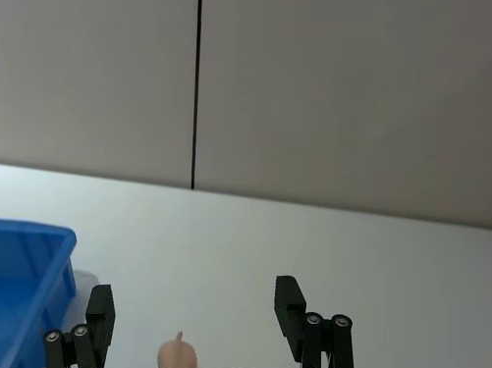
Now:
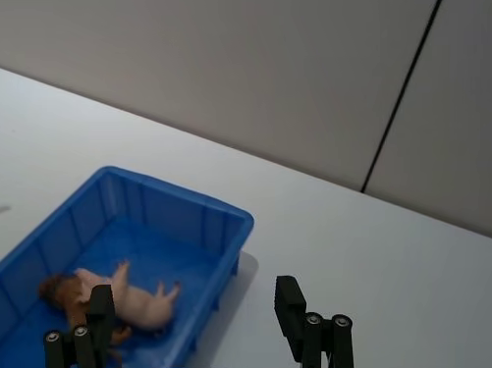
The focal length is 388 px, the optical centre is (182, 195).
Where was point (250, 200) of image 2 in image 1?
[79, 219]
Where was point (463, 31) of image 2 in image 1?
[220, 33]
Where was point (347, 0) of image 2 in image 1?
[122, 14]
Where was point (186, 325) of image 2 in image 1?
[5, 361]
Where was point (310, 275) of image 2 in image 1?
[149, 276]
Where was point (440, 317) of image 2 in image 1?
[265, 281]
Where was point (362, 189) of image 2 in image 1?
[192, 186]
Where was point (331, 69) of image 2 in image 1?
[128, 79]
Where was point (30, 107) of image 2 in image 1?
out of view
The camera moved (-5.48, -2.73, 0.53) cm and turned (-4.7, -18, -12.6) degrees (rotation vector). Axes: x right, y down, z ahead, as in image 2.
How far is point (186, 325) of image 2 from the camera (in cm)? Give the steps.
Match in image 1: (5, 361)
Lens distortion: small
With the camera's turn undone = (5, 361) rotated by (4.7, 18, 12.6) degrees = (115, 286)
Shift in x = 115 - 186 = -71 px
Pixels from centre = 115 - 182 = -67 px
Depth = (focal length * move right - pixels from centre * move ahead) / shift = (388 * (-5.48) - (-67) * 0.53) / (-71) = (-2126.24 - (-35.51)) / (-71) = -2090.73 / (-71) = 29.4 cm
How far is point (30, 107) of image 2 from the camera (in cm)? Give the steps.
Match in image 1: out of view, so can't triangulate
Depth ≈ 64.6 cm
